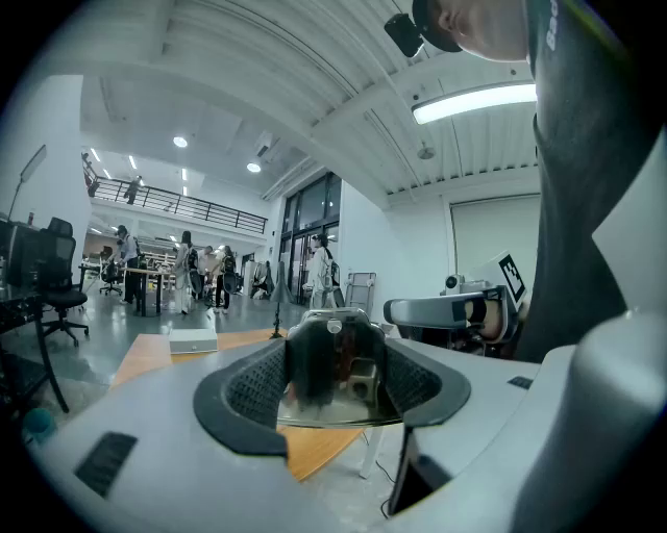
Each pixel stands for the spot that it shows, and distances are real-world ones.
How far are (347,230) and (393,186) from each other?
1.37m

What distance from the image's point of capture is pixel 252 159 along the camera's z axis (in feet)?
13.92

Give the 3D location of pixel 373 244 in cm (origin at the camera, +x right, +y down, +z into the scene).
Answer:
(79.2, -41.1, 305.5)

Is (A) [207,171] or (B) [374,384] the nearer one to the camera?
(B) [374,384]

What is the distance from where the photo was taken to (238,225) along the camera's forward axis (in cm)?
540.2

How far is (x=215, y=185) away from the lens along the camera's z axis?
15.090 feet

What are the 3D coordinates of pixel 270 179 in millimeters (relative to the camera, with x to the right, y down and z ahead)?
(-2414, -3257, 5334)

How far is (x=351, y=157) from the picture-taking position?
195.2 centimetres

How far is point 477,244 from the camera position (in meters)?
2.00

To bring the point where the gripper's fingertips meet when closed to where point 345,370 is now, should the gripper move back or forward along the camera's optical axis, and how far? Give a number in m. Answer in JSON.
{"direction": "back", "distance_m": 0.028}

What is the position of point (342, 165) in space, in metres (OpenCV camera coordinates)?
(0.112, -1.314, 1.861)

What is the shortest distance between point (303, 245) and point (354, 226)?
7.035 ft

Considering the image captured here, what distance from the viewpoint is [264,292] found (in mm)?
5213

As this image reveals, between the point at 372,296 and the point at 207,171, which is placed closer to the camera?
the point at 372,296

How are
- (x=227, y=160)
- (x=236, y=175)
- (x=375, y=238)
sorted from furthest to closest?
1. (x=236, y=175)
2. (x=227, y=160)
3. (x=375, y=238)

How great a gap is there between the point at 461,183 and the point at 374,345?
124.74 inches

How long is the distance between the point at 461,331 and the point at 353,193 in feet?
12.72

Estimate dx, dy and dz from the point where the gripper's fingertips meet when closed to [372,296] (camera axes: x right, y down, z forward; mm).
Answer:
(727, 545, 2787)

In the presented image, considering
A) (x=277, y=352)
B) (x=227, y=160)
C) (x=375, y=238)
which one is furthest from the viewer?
(x=227, y=160)

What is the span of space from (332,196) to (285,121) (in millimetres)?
3303

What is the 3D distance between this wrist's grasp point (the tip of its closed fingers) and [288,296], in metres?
0.84

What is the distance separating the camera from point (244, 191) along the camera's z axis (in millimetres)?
5419

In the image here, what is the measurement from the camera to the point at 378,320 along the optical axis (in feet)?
8.95

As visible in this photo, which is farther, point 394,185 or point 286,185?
point 286,185

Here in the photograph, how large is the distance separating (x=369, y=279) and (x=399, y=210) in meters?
1.44

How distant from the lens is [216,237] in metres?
4.94

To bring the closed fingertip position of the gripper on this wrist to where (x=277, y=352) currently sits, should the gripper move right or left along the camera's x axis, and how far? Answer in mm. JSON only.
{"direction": "left", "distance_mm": 38}
